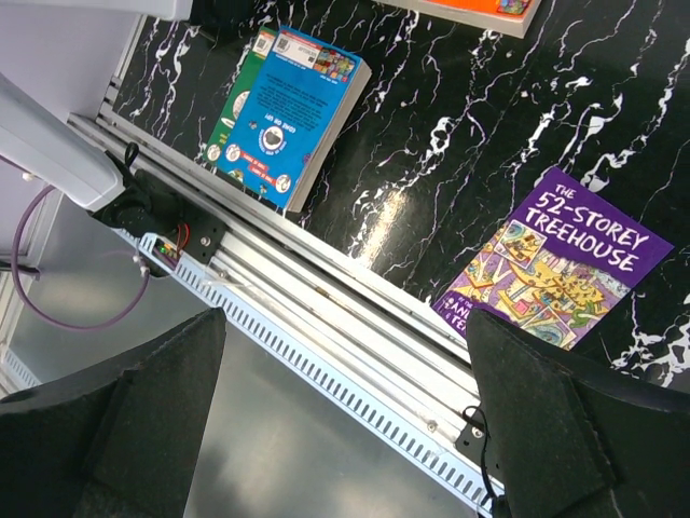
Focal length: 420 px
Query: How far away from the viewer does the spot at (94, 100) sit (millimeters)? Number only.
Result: 766
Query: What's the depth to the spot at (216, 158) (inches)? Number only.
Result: 23.2
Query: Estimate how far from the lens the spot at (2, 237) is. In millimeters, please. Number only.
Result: 747
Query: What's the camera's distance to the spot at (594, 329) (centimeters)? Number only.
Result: 43.1
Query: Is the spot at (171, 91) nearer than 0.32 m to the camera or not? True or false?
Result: false
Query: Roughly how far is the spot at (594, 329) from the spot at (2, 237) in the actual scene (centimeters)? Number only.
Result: 93.6
